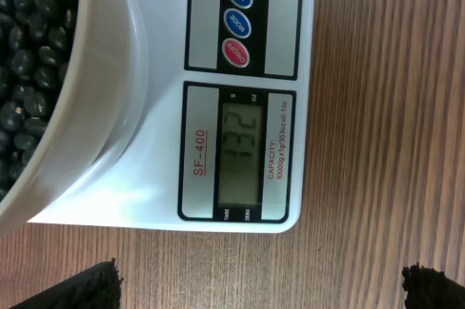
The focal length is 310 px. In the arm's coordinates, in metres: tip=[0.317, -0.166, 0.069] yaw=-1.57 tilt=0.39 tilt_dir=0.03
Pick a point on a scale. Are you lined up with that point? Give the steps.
Scale: at (203, 174)
Going straight down, the gripper lands at: (270, 229)
Gap right in the picture ≈ -0.033 m
Gap up in the picture ≈ 0.028 m
Picture right, in the arm's axes = (cos(yaw), sin(yaw)) = (cos(-1.57), sin(-1.57)) = (0.001, -1.000)
Picture up, in the arm's axes = (-sin(yaw), cos(yaw)) = (1.000, 0.001)
Move = gap right × picture right + gap up × picture up = -0.033 × (0.001, -1.000) + 0.028 × (1.000, 0.001) = (0.028, 0.033) m
Goal = tip + move = (0.317, -0.166) + (0.028, 0.033) = (0.345, -0.133) m
Distance to move = √(0.028² + 0.033²) = 0.043 m
Lined up (within 0.02 m)? 0.043 ≥ 0.02, so no
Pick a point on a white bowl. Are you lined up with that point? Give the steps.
White bowl: at (92, 105)
Going straight down, the gripper lands at: (270, 229)
Gap right in the picture ≈ -0.047 m
Gap up in the picture ≈ 0.051 m
Picture right, in the arm's axes = (cos(yaw), sin(yaw)) = (cos(-1.57), sin(-1.57)) = (0.001, -1.000)
Picture up, in the arm's axes = (-sin(yaw), cos(yaw)) = (1.000, 0.001)
Move = gap right × picture right + gap up × picture up = -0.047 × (0.001, -1.000) + 0.051 × (1.000, 0.001) = (0.051, 0.047) m
Goal = tip + move = (0.317, -0.166) + (0.051, 0.047) = (0.368, -0.119) m
Distance to move = √(0.051² + 0.047²) = 0.069 m
Lined up (within 0.02 m)? 0.069 ≥ 0.02, so no
